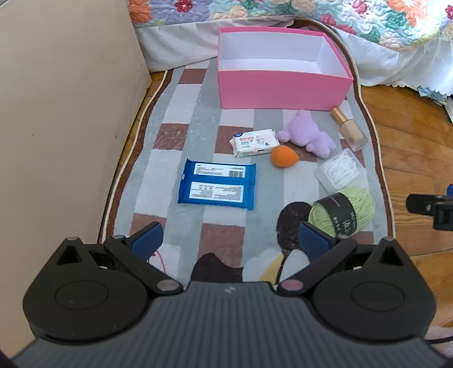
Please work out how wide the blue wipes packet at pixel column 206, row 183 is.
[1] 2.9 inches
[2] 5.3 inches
1
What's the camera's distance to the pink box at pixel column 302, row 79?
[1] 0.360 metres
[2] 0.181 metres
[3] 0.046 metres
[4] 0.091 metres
1
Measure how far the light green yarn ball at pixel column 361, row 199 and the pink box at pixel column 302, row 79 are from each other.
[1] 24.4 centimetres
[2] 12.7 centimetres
1
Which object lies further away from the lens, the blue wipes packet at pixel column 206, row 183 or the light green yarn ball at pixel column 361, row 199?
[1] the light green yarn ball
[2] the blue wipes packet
2
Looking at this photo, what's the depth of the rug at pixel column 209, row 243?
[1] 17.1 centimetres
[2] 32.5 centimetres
2
